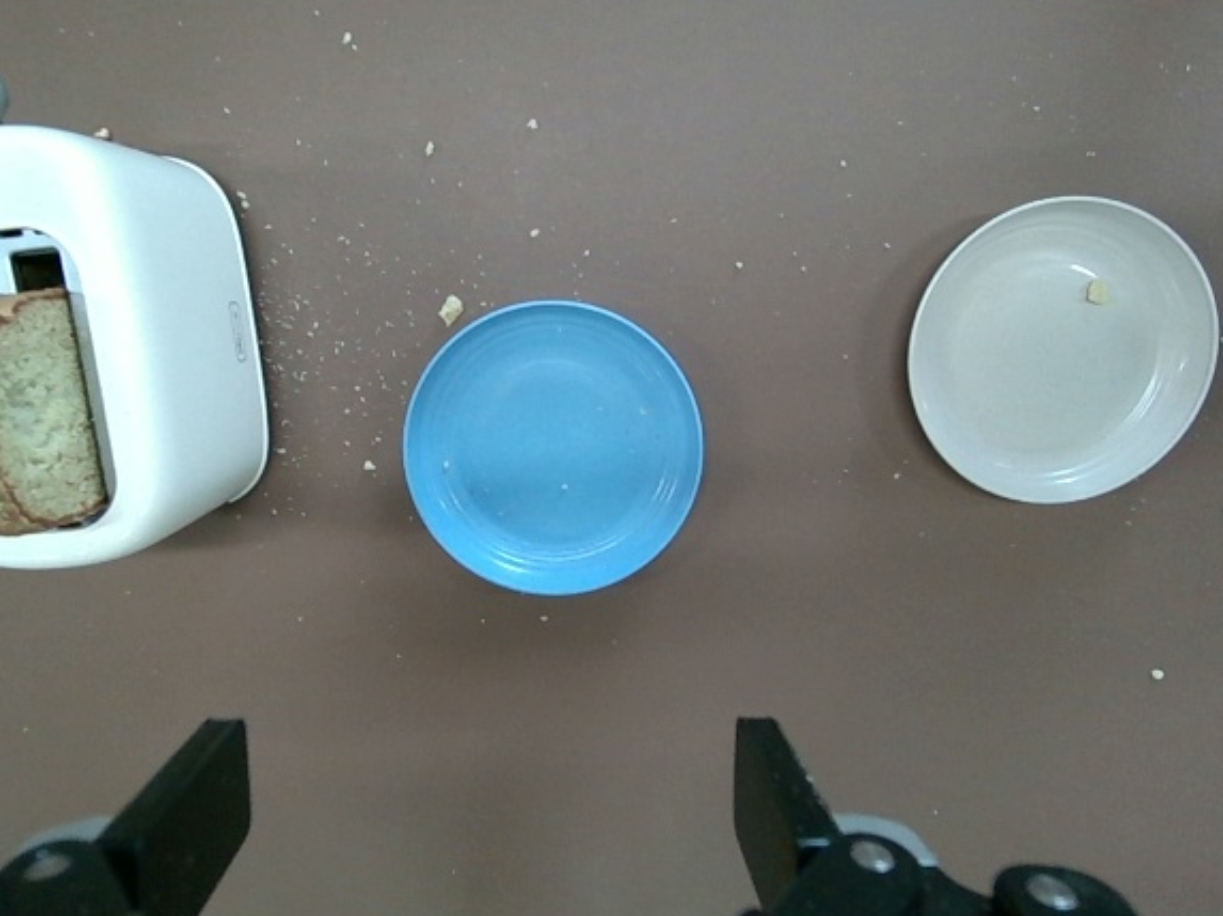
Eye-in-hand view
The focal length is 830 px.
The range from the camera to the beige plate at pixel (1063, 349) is 54 cm.
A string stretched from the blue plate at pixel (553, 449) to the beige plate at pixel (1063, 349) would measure 34 cm.
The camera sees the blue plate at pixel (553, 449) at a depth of 57 cm.
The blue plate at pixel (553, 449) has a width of 20 cm.
